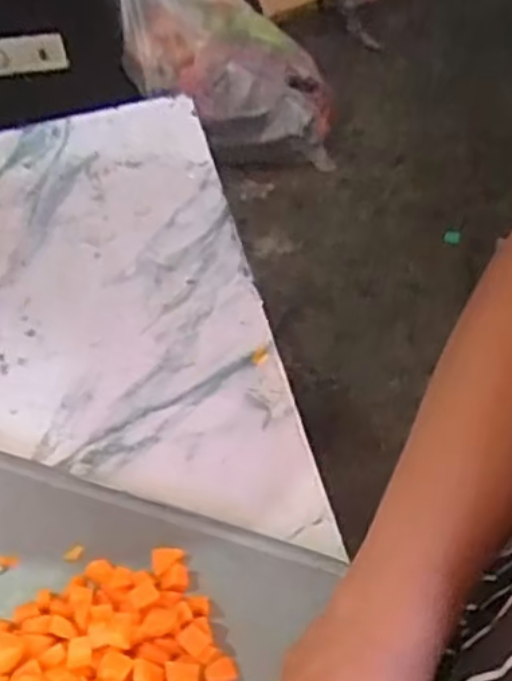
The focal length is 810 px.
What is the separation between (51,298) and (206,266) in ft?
0.423

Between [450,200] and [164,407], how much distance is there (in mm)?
1158

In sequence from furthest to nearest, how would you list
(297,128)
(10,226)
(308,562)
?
(297,128) > (10,226) > (308,562)

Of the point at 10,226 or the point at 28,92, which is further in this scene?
the point at 28,92

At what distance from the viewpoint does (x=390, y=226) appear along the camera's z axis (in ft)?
5.447

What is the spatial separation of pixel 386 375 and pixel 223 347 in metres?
0.825

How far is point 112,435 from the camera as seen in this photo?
61.0cm

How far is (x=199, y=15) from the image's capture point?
1.553m

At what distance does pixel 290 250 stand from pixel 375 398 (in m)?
0.370

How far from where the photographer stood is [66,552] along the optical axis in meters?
0.555

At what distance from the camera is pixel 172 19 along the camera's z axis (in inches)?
60.86

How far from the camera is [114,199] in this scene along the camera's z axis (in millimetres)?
740

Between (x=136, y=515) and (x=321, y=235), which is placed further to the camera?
(x=321, y=235)

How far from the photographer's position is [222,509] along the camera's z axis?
57.1cm

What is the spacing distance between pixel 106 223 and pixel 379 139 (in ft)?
3.532

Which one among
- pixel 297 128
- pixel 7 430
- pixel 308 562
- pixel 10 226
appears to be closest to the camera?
pixel 308 562

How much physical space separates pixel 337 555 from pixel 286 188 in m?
1.190

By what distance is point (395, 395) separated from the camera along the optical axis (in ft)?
4.692

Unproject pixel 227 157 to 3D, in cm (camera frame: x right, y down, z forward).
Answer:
(-5.3, -34.3, 163.7)

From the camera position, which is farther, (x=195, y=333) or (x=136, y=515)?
(x=195, y=333)

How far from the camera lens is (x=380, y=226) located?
65.51 inches

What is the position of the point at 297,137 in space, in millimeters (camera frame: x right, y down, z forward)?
(78, -369, 1587)

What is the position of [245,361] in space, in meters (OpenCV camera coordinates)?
(-0.008, 0.018, 0.642)
